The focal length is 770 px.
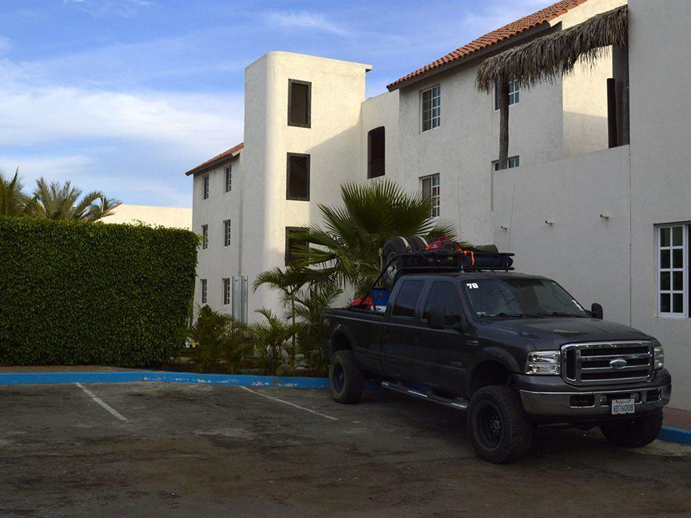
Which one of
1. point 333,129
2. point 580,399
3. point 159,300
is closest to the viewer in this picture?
point 580,399

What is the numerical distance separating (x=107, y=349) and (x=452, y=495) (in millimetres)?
10466

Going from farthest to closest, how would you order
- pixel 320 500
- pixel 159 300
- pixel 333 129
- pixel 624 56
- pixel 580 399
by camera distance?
pixel 333 129 > pixel 159 300 > pixel 624 56 > pixel 580 399 > pixel 320 500

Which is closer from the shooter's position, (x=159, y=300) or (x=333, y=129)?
(x=159, y=300)

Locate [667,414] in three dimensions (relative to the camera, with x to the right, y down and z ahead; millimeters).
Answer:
(4516, 2176, 10850)

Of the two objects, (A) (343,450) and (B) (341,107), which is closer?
(A) (343,450)

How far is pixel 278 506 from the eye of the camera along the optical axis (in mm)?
6227

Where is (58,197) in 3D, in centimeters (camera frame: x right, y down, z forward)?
(-949, -203, 2539)

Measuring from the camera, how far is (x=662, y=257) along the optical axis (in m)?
11.7

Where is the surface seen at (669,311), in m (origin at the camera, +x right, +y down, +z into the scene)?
(4.87, 0.78, 11.63)

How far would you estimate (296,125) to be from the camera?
28.1 meters

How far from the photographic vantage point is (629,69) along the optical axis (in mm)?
12421

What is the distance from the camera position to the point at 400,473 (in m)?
7.54

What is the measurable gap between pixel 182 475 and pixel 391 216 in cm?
776

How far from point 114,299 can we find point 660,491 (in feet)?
37.4

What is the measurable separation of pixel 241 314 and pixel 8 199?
433 inches

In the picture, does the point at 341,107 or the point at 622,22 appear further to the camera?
the point at 341,107

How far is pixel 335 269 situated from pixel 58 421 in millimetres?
5925

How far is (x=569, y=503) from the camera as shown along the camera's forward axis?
6.57 m

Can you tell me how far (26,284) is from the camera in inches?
579

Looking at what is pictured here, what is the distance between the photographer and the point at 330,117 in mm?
28497

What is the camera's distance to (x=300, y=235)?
46.8ft

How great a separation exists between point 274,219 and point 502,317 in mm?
19582
